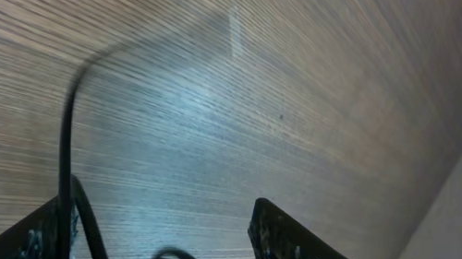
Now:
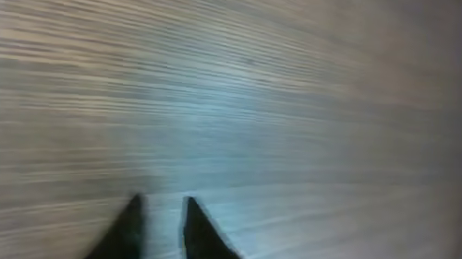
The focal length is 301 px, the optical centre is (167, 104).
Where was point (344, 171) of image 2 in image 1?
[313, 220]
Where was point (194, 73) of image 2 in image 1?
[239, 117]
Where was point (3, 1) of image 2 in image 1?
[126, 26]
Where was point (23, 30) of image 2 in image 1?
[132, 54]
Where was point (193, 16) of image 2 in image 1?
[255, 71]
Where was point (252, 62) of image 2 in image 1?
[282, 117]
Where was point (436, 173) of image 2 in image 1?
[375, 235]
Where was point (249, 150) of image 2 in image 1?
[255, 188]
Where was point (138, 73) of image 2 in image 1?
[200, 108]
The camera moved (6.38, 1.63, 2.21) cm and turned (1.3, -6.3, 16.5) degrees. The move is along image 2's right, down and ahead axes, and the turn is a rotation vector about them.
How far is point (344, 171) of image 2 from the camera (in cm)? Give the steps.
Same point in image 1: (313, 220)
Lens distortion: small
Without the rotation = (313, 220) rotated by (-1.3, 6.3, -16.5) degrees = (388, 181)
Parallax in x = 388 - 344 = 44 px
Pixels from centre = 388 - 167 = 221 px
Depth = (focal length * move right - pixels from centre * move ahead) / parallax = (301 * 6.38 - 221 * 2.21) / 44 = (1920.38 - 488.41) / 44 = 1431.97 / 44 = 32.5 cm
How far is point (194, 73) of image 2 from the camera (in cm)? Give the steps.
Same point in image 1: (239, 117)
Lens distortion: small
Without the rotation = (239, 117) rotated by (-1.3, 6.3, -16.5) degrees = (276, 98)
Parallax in x = 276 - 194 = 82 px
Pixels from centre = 276 - 167 = 109 px
Depth = (focal length * move right - pixels from centre * move ahead) / parallax = (301 * 6.38 - 109 * 2.21) / 82 = (1920.38 - 240.89) / 82 = 1679.49 / 82 = 20.5 cm
